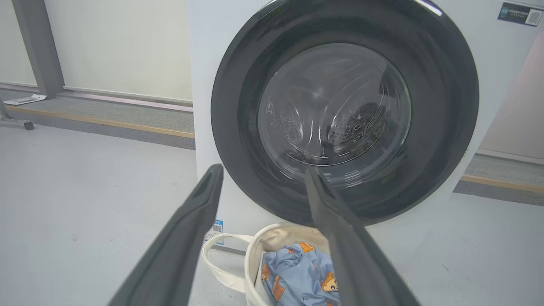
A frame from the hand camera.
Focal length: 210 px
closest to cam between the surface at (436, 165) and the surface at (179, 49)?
the surface at (436, 165)
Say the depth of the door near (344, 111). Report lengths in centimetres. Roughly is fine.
about 44 cm
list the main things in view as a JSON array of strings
["washing machine", "basket", "patterned fabric", "gripper fingers", "floor"]
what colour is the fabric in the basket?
Light blue with orange patches
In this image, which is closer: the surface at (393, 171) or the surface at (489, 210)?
the surface at (393, 171)
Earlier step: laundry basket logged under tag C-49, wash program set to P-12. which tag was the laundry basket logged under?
The laundry basket was logged under tag C-49.
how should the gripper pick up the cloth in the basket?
Pinch a loose fold of the cloth and lift slowly so it doesn't snag on the basket rim.
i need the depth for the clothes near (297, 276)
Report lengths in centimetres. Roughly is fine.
about 41 cm
